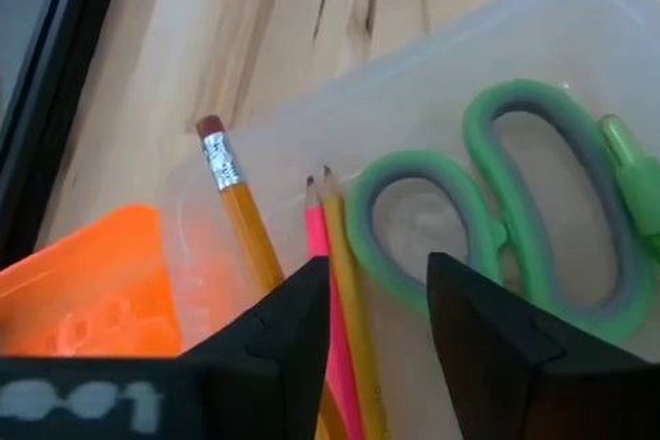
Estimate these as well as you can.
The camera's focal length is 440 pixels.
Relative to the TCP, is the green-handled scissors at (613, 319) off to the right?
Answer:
yes
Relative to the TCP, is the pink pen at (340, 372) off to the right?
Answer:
no
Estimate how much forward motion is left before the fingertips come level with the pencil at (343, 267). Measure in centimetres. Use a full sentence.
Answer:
In the gripper's forward direction, the gap from the tips to the pencil at (343, 267) measures 1.8 centimetres.
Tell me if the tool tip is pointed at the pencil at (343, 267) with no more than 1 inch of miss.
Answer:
yes
